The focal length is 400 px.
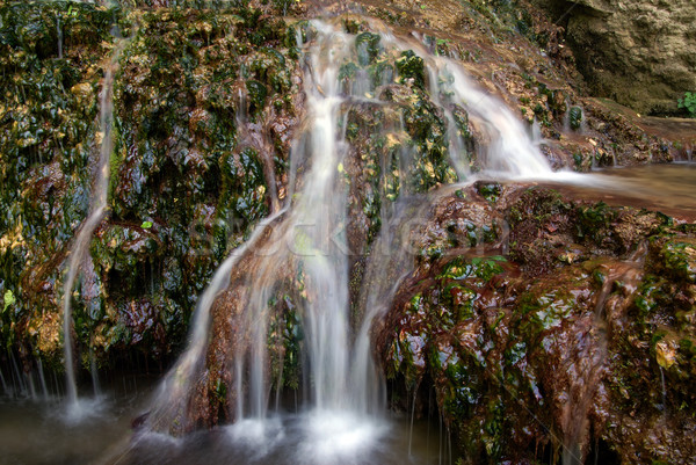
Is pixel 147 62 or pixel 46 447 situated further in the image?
pixel 147 62

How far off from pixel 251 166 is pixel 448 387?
3697 mm

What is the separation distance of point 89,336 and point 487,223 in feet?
16.4

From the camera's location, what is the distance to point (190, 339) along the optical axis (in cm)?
512

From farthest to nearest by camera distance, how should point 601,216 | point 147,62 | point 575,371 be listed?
point 147,62
point 601,216
point 575,371

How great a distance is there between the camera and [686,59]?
879cm

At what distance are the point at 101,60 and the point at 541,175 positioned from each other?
702cm

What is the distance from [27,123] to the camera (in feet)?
19.6

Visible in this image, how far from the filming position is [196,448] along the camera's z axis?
13.8 ft

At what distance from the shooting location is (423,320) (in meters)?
3.71

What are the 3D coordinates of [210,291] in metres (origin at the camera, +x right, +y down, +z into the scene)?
(-1.76, 0.76, 5.17)

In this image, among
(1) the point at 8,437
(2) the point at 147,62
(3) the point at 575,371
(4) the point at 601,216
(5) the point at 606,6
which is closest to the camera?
(3) the point at 575,371

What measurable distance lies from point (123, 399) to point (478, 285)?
4.62m

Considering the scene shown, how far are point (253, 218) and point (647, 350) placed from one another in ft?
14.2

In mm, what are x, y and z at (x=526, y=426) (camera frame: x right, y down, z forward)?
(1313, 1429, 2986)

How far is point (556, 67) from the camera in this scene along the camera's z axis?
10.2 meters

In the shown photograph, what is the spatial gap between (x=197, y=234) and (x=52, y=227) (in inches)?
81.6

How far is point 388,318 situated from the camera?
4129 mm

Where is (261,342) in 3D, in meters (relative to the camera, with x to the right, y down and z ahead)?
(-0.96, 1.22, 4.50)

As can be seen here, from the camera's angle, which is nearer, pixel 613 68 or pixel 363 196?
pixel 363 196

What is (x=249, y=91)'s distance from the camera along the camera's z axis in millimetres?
5781

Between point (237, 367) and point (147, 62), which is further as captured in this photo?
point (147, 62)

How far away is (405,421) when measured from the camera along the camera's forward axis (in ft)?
13.8
